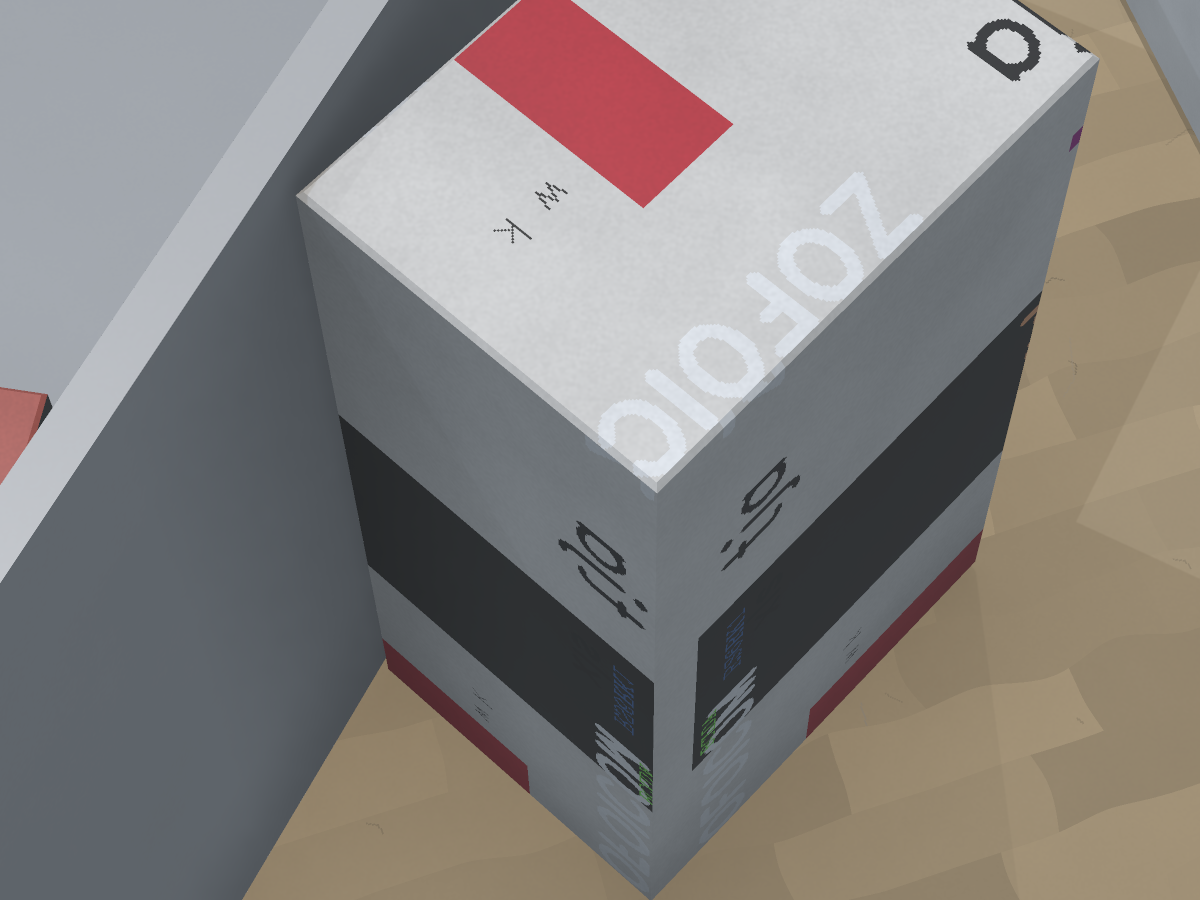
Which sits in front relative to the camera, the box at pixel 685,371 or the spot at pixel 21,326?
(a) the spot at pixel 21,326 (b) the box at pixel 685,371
(b)
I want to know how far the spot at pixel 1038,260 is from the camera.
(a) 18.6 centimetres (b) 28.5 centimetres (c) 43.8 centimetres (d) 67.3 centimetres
(c)
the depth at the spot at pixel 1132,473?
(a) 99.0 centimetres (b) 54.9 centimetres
(b)
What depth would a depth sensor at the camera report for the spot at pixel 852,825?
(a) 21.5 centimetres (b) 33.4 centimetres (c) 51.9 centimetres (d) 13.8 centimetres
(c)
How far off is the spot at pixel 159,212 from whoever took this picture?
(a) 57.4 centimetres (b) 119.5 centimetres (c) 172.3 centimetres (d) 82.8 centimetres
(a)
